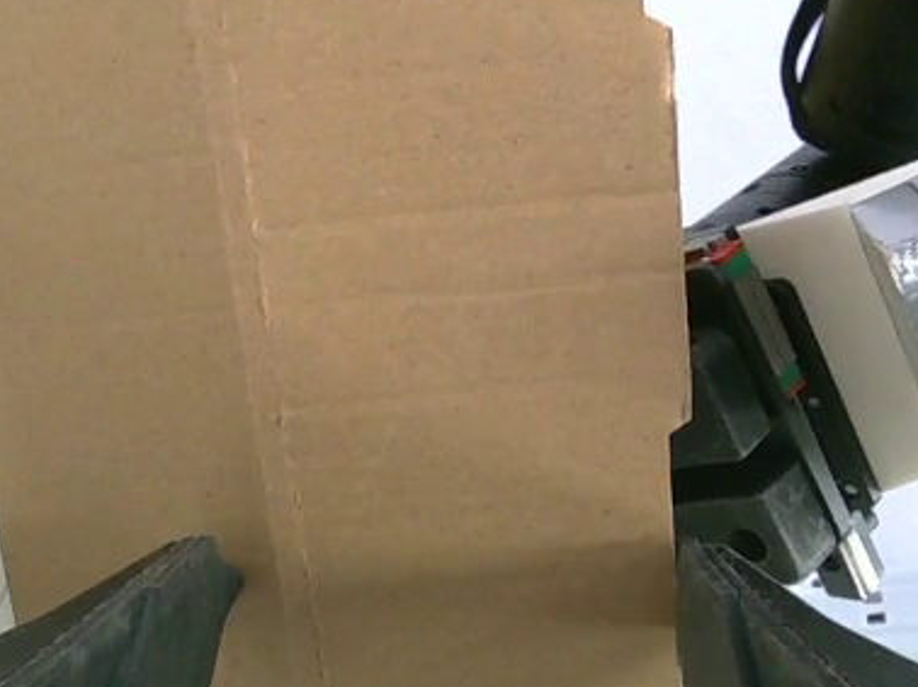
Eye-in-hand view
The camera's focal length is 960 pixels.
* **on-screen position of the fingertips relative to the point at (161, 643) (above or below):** above
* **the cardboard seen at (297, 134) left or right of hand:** left
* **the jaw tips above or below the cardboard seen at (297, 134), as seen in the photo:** below
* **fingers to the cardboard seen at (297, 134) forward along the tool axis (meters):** 0.045
